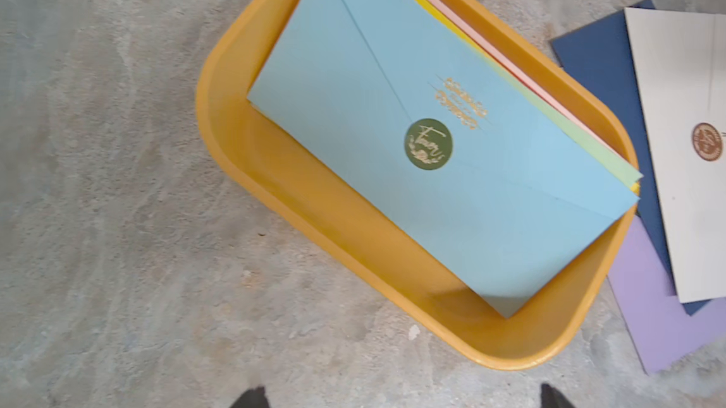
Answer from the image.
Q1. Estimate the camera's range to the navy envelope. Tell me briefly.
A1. 0.337 meters or so.

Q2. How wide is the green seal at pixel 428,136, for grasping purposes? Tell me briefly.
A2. Just about 0.029 meters.

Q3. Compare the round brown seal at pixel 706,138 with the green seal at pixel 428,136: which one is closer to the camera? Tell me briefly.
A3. The green seal, I think.

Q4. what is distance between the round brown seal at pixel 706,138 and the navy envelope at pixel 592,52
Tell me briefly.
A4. That's roughly 0.115 meters.

